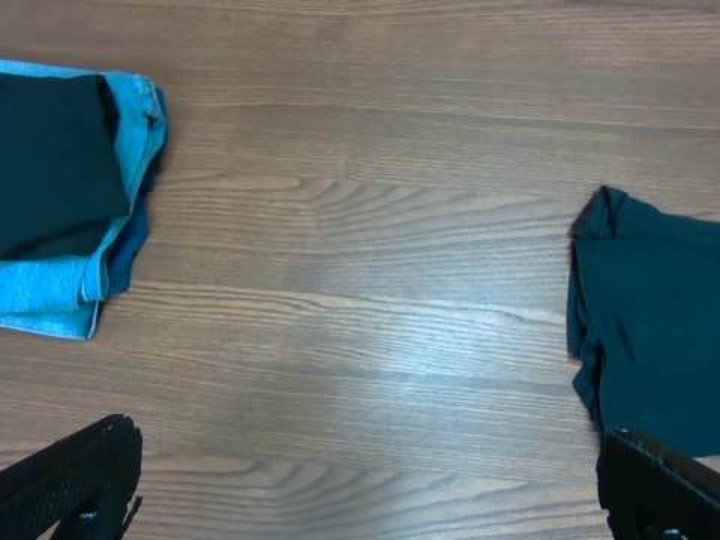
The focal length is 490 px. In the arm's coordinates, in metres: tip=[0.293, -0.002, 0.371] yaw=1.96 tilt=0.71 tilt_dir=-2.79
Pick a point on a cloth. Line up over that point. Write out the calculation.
Cloth: at (36, 297)
Spot straight below the gripper: (359, 405)
Offset right in the image ≈ -0.283 m
Offset up in the image ≈ 0.090 m
Image right, in the arm's axes = (cos(yaw), sin(yaw)) = (cos(1.96), sin(1.96)) = (-0.379, 0.925)
Image up, in the arm's axes = (-sin(yaw), cos(yaw)) = (-0.925, -0.379)
Move = offset right × image right + offset up × image up = -0.283 × (-0.379, 0.925) + 0.090 × (-0.925, -0.379) = (0.024, -0.296) m
Target = tip + move = (0.293, -0.002) + (0.024, -0.296) = (0.317, -0.298) m
Length of the move = √(0.024² + (-0.296)²) = 0.297 m
Lined up before the move (within 0.02 m)? 0.297 ≥ 0.02, so no
